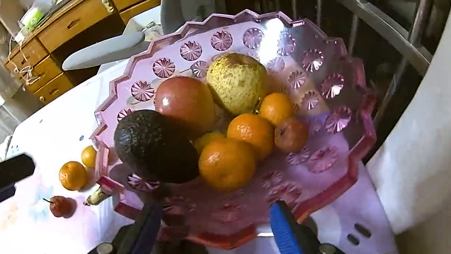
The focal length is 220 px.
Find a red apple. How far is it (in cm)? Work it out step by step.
Location: (185, 103)
Opposite edges: (170, 78), (203, 134)
Size in the image = sqrt((203 - 170)**2 + (134 - 78)**2) = 65 px
Physical size ~ 6.5 cm
Depth = focal length * physical size / size in the image = 220 * 6.5 / 65 = 22.0 cm
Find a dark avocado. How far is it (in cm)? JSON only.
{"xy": [156, 147], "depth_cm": 16.8}
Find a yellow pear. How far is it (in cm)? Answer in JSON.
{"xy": [238, 84], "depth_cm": 20.8}
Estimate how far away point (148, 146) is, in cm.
16.7
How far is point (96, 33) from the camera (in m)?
0.977
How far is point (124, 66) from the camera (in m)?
0.385
